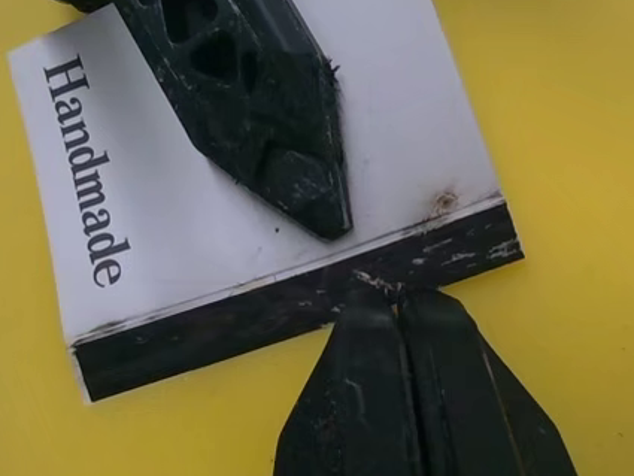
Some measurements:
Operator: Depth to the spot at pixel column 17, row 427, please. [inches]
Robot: approximately 4.3 in
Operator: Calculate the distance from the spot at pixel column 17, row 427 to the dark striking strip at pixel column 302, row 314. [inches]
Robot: approximately 2.3 in
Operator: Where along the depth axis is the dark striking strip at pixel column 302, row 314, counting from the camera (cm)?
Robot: approximately 10.5 cm
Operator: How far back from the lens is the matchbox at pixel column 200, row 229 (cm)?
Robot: approximately 10.9 cm
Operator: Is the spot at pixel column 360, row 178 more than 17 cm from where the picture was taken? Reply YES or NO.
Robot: NO
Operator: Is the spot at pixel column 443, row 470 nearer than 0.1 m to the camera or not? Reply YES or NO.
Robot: YES
